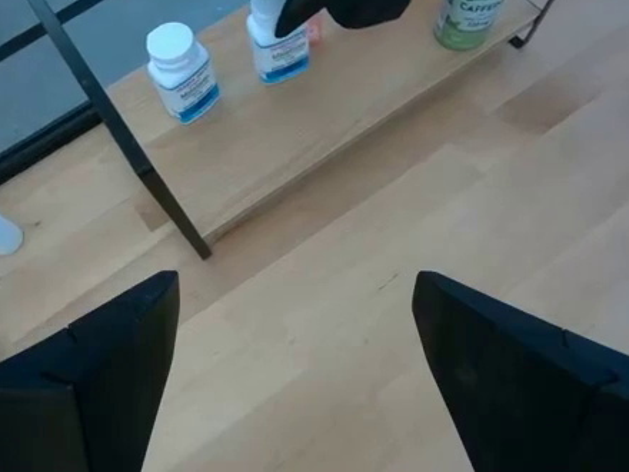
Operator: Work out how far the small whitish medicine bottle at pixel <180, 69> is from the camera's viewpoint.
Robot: The distance from the camera to the small whitish medicine bottle at pixel <180, 69> is 38.1 cm.
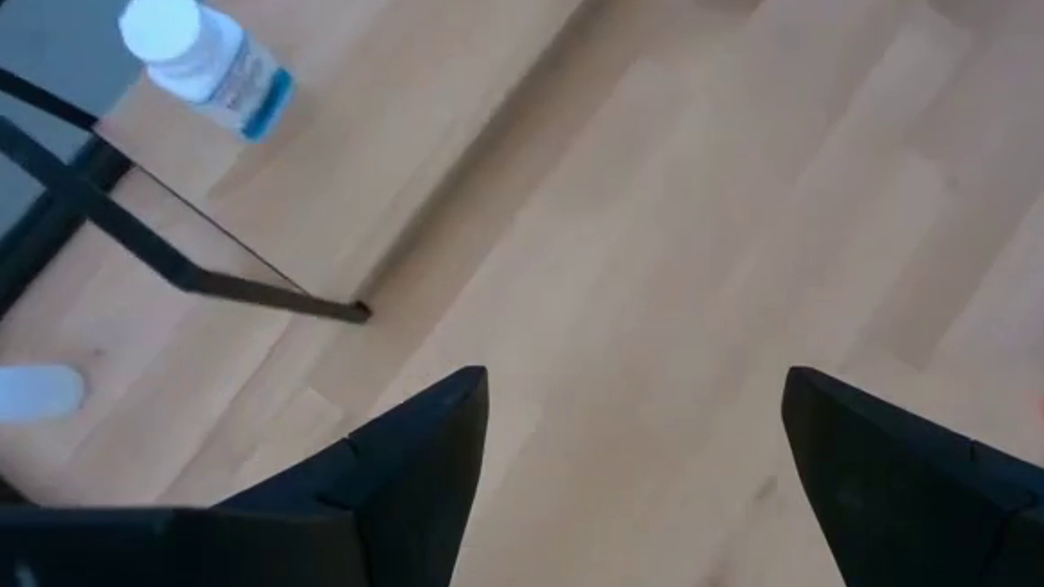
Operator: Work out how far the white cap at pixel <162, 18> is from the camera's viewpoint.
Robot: The distance from the camera to the white cap at pixel <162, 18> is 28.4 cm.
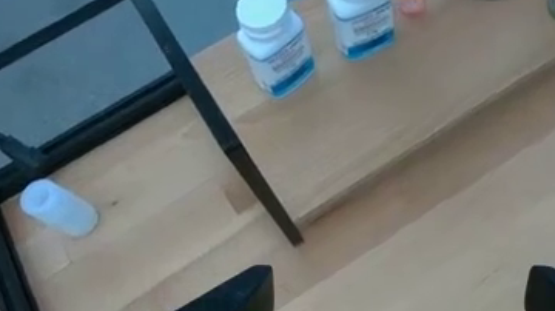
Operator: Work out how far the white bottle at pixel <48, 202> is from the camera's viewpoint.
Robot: The distance from the camera to the white bottle at pixel <48, 202> is 41.1 cm.
